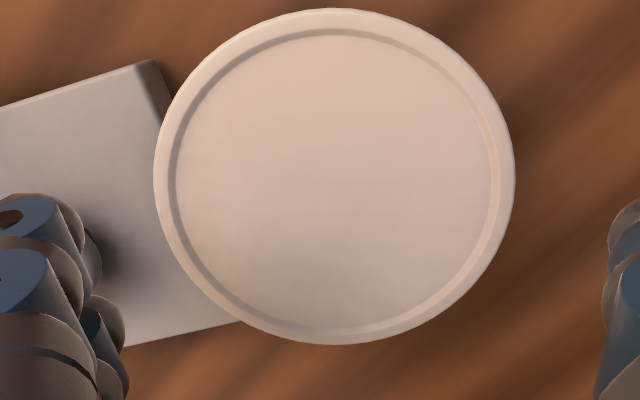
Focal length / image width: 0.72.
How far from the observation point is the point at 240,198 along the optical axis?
0.488ft

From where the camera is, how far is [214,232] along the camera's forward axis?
154 millimetres

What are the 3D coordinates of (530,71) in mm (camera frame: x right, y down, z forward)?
(80, -49, 176)

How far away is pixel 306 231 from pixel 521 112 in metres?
0.100

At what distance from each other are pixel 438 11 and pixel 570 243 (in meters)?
0.117

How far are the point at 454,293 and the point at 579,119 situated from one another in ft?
0.292

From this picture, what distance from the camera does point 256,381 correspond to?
24.3 centimetres

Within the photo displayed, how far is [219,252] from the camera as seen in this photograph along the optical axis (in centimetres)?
15.7

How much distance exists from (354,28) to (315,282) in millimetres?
84

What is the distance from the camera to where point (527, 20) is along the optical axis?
169mm

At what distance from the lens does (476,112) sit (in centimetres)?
13.5

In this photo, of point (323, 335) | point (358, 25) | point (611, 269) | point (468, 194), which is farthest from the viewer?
point (323, 335)

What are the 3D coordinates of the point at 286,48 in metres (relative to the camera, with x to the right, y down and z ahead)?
(-0.009, -0.043, 0.130)

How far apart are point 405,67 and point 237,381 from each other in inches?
7.36

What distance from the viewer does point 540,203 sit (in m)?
0.198

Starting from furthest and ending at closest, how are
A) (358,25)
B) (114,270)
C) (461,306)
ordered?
(461,306)
(114,270)
(358,25)

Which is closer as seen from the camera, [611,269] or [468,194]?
[611,269]

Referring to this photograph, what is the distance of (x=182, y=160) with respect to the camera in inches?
5.69

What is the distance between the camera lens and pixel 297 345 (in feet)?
0.763

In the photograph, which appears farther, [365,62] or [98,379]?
[365,62]

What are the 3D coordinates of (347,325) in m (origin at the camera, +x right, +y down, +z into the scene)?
(0.010, 0.045, 0.167)

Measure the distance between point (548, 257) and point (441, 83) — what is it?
0.117 metres

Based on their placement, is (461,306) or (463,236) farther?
(461,306)
